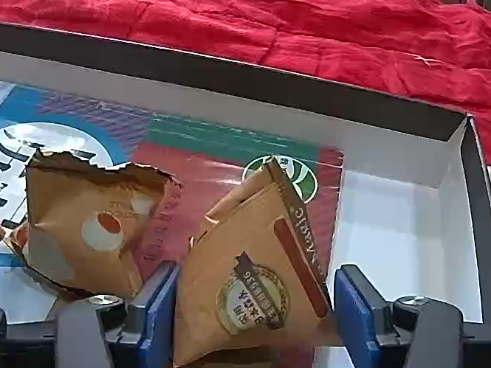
Prompt: Do you know how wide the tan packet seen at (249, 289) is?
1: 23 cm
2: 3 cm
3: 6 cm
4: 12 cm
Response: 2

Prompt: How far does the tan packet seen at (249, 289) lie from the point of view of this shot?
1: 12 cm
2: 37 cm
3: 17 cm
4: 25 cm
Response: 1

